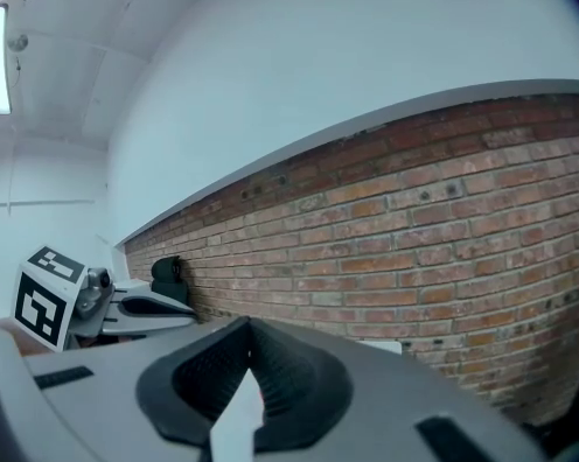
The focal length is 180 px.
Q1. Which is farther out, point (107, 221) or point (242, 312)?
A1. point (107, 221)

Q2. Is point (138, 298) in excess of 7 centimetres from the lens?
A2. yes

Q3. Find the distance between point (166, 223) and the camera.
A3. approximately 106.2 centimetres

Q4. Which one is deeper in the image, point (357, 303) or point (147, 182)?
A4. point (147, 182)

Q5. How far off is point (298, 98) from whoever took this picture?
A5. approximately 45.3 centimetres

